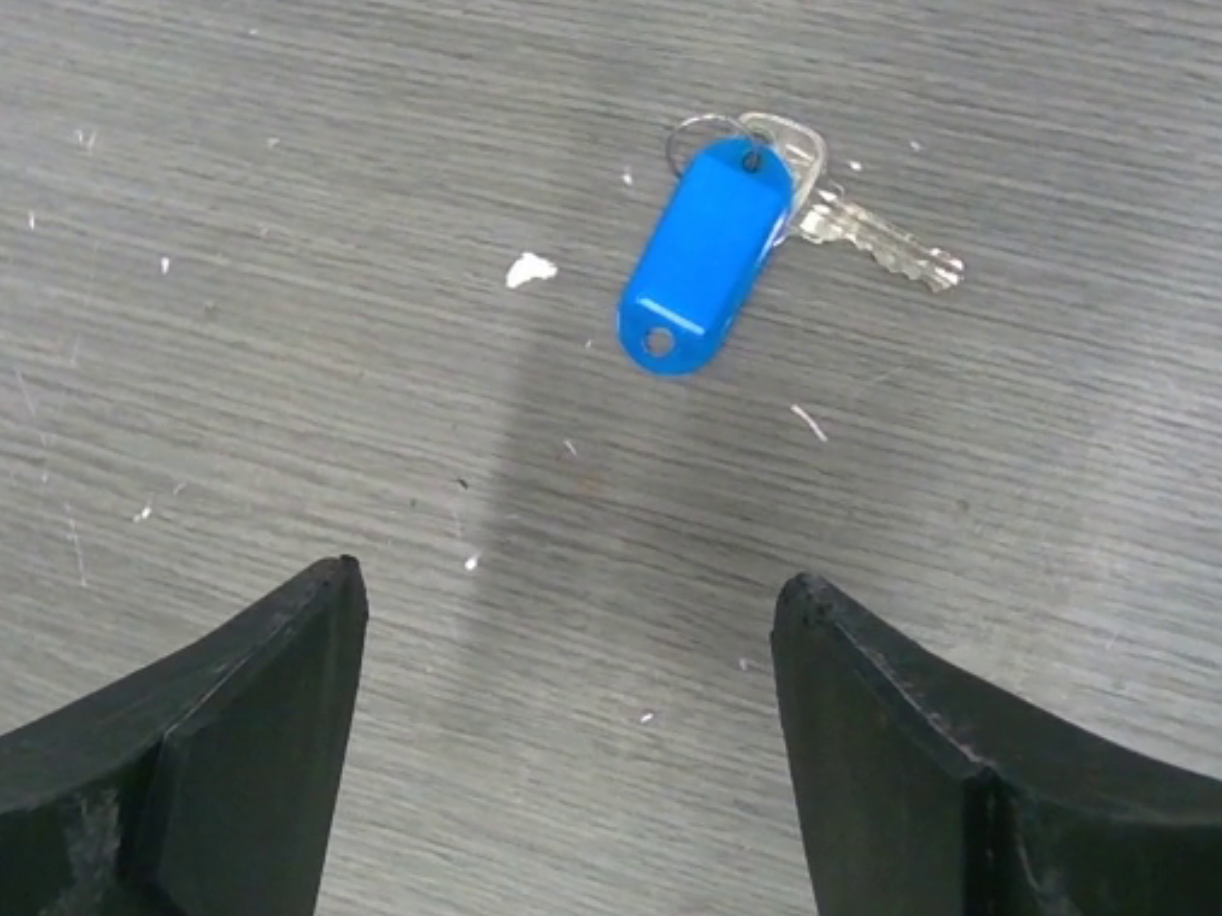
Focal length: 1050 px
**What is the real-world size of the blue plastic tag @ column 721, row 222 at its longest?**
Looks like 0.049 m.

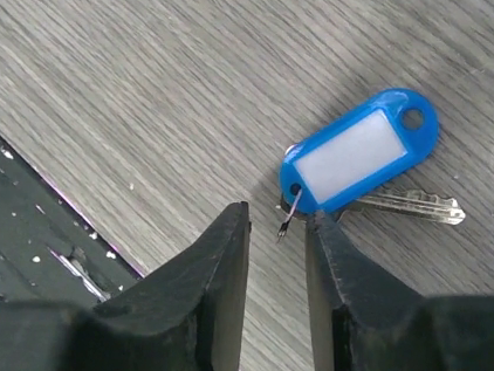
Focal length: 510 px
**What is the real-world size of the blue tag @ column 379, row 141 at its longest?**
Looks like 0.049 m.

